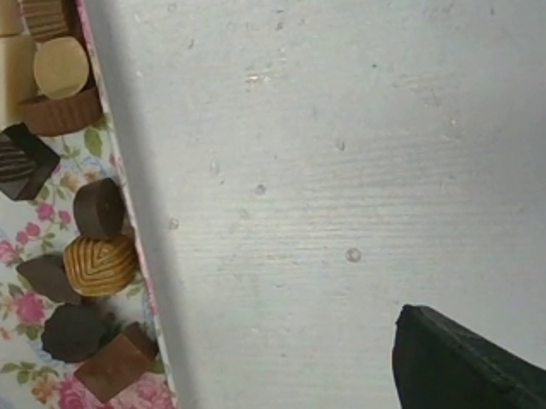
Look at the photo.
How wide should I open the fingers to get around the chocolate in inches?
1.3 inches
